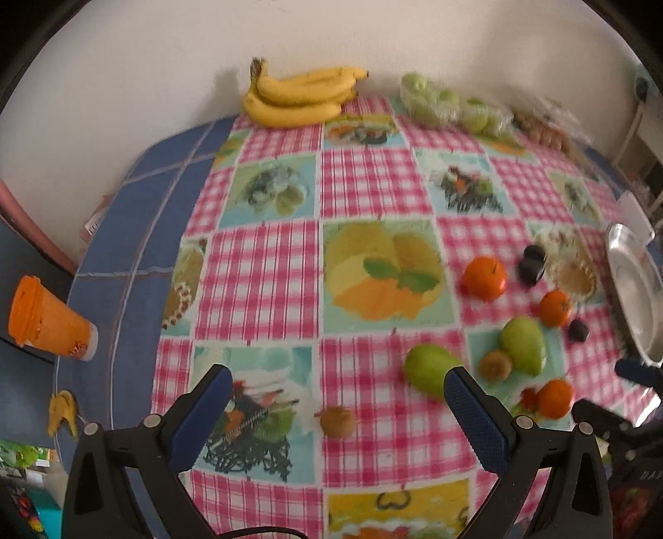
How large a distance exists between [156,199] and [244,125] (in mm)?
204

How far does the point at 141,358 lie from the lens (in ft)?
0.673

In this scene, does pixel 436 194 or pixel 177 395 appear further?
pixel 436 194

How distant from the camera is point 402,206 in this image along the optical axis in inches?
10.01

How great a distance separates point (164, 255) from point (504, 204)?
1.379 feet

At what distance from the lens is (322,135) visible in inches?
12.69

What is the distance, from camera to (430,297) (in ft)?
0.692

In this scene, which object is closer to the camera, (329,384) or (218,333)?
(329,384)

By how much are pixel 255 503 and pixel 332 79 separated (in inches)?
20.95

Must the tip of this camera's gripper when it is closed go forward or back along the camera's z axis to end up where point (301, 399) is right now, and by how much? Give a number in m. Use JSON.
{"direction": "forward", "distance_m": 0.053}

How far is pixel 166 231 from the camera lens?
0.274m

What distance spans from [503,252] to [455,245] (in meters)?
0.058

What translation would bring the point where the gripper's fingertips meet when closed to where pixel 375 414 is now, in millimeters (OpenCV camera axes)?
(30, 57, 44)

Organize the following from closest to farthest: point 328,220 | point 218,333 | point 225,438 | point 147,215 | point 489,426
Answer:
point 489,426
point 225,438
point 218,333
point 328,220
point 147,215

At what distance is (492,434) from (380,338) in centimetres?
14.0

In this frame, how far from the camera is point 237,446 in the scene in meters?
0.168

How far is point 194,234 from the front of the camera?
264 mm

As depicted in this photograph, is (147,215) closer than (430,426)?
No

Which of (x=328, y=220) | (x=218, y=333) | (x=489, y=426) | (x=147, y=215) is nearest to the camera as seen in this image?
(x=489, y=426)

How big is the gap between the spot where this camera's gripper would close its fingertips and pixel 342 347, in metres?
0.069

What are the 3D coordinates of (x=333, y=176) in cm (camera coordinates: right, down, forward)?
(-0.3, -13.7, 28.1)

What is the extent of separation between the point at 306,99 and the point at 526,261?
0.370m

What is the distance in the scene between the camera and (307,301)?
0.218 meters

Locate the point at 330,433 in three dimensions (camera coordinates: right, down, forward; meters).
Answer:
(-0.004, 0.099, 0.158)

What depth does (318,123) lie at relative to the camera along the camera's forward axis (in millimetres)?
346

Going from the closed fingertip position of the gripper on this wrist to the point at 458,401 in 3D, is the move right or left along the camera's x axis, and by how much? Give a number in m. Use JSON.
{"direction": "right", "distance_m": 0.050}

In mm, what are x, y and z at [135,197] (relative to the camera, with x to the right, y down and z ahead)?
(-356, -169, 325)
